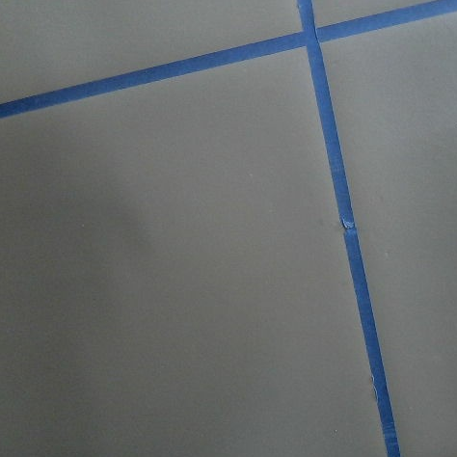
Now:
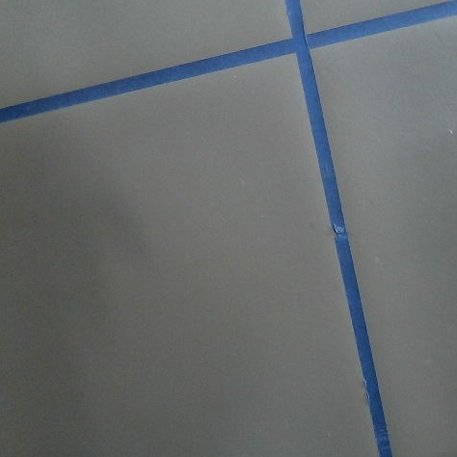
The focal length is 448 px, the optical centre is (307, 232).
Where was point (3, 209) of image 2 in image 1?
[11, 203]
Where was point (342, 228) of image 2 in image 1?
[351, 224]
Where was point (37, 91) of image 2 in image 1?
[45, 84]
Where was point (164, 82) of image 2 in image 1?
[173, 75]
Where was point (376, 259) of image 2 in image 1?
[385, 255]
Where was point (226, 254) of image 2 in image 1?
[234, 248]
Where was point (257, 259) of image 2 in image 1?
[266, 254]
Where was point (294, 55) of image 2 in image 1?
[304, 48]
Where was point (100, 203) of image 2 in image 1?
[108, 197]
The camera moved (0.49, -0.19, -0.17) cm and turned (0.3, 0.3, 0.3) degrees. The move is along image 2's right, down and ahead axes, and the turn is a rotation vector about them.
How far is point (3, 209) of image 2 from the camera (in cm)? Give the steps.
Match in image 1: (11, 203)
Lens distortion: small
Without the rotation = (11, 203) rotated by (-0.3, -0.3, -0.3) degrees = (8, 207)
Disparity in x = 8 - 3 = 5 px, too small to triangulate
Depth by eye ≈ 33.6 cm
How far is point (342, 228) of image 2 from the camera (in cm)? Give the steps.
Match in image 1: (351, 224)
Lens distortion: small
Without the rotation = (351, 224) rotated by (-0.3, -0.3, -0.3) degrees = (349, 226)
Disparity in x = 349 - 342 = 7 px, too small to triangulate
Depth by eye ≈ 32.7 cm
